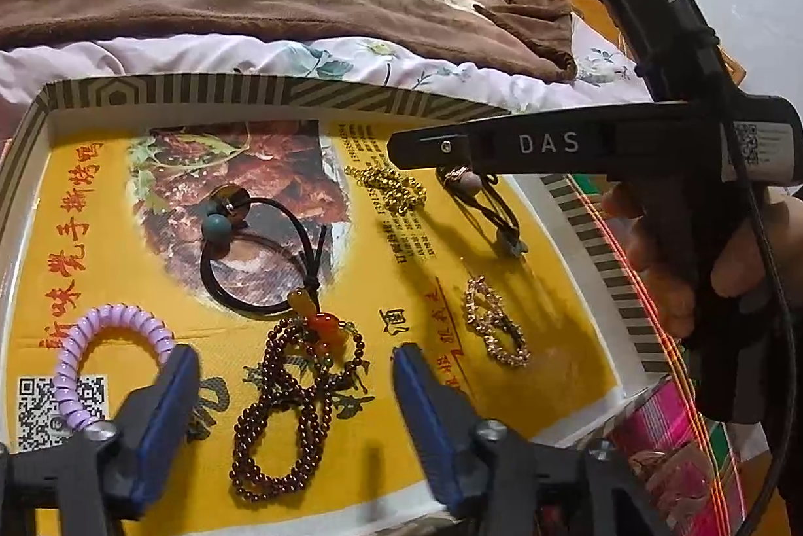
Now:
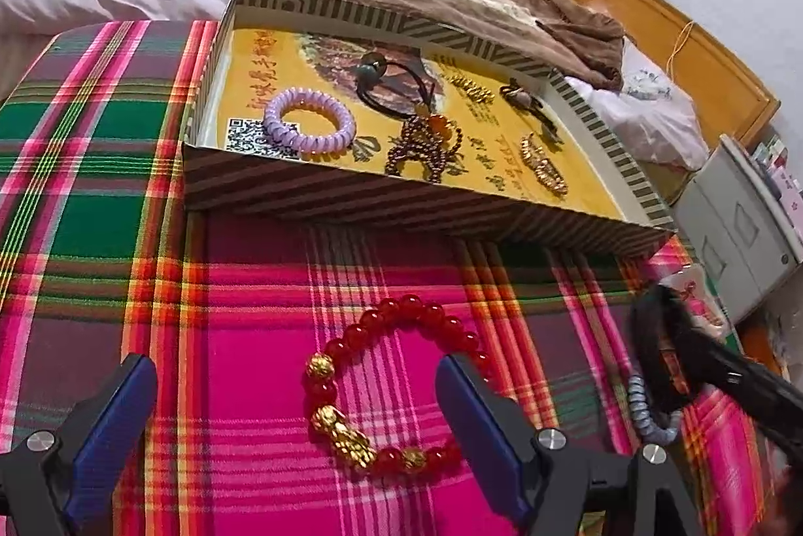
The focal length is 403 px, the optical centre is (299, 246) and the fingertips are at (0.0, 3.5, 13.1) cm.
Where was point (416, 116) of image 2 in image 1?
[291, 316]
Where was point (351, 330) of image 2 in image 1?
out of view
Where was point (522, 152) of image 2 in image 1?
[466, 311]
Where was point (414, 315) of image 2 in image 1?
out of view
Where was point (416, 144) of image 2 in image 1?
[288, 379]
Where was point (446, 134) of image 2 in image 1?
[337, 343]
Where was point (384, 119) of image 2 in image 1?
[240, 324]
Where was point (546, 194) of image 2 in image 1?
[499, 379]
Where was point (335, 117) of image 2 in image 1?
[156, 355]
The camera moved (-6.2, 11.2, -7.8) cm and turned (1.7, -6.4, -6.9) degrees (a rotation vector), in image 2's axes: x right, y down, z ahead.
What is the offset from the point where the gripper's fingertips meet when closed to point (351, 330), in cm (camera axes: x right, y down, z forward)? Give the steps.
Same point in image 1: out of view, so can't triangulate
Estimated depth ≈ 14.0 cm
Right of the camera = (x − centre x) × depth ÷ focal length = (351 − 299) × 14.0 ÷ 403 = 1.8 cm
Down from the camera = (y − centre y) × depth ÷ focal length = (330 − 246) × 14.0 ÷ 403 = 2.9 cm
From the fingertips = (right, down, depth) − fingertips = (1.8, 2.9, 14.0) − (0.0, 3.5, 13.1) = (1.8, -0.6, 0.9) cm
Between the fingers? maybe
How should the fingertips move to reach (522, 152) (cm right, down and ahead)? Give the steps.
Same point in image 1: (466, 311)
Lens distortion: too large to triangulate
Estimated depth ≈ 24.6 cm
Right of the camera ≈ 15.7 cm
Down from the camera ≈ -6.6 cm
From the fingertips = (right, down, depth) − fingertips = (15.7, -6.6, 24.6) − (0.0, 3.5, 13.1) = (15.7, -10.1, 11.5) cm
Between the fingers? no
